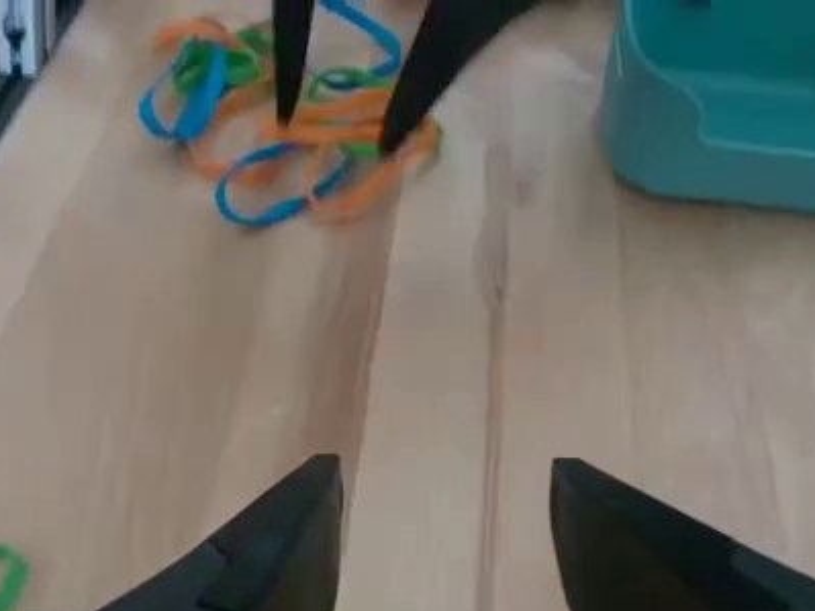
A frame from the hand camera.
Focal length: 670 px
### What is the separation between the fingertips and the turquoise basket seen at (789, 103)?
31.7 centimeters away.

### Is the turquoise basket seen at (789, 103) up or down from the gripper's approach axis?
It's up in the gripper's frame.

